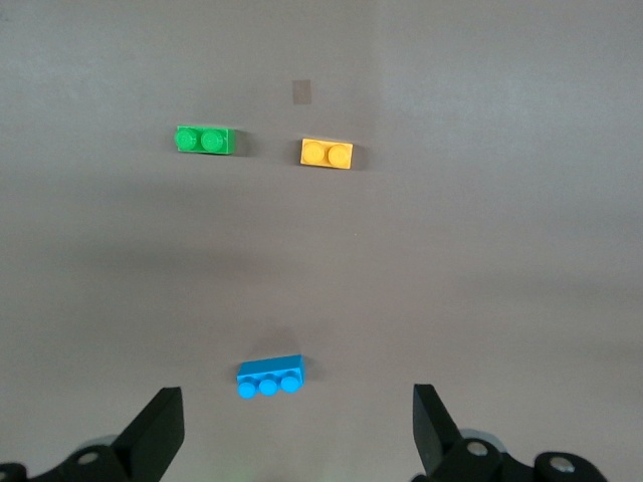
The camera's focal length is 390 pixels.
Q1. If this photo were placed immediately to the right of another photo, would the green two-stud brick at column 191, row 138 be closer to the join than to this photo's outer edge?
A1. yes

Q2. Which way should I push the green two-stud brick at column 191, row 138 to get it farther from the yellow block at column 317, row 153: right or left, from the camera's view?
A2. left

